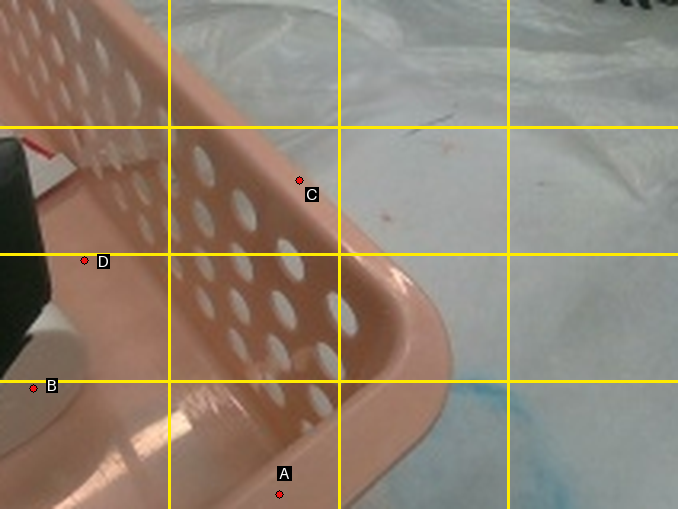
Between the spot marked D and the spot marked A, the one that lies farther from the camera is the spot marked D.
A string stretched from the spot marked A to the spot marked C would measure 56 mm.
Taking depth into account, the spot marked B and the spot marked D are 54 mm apart.
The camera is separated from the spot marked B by 162 mm.
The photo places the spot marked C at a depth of 125 mm.
